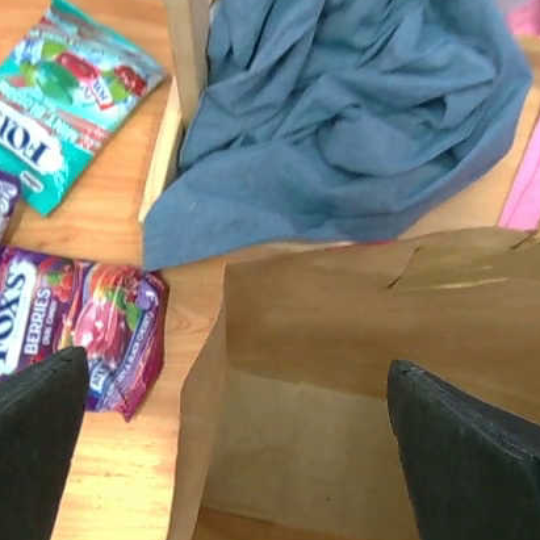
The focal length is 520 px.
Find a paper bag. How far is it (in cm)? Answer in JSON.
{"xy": [289, 473], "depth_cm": 41.1}
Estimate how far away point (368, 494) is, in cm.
40.9
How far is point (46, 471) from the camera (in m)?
0.119
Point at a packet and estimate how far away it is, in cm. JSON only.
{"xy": [41, 116], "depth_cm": 44.7}
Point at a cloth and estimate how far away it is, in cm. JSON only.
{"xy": [359, 100], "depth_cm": 39.7}
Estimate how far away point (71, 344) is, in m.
0.411
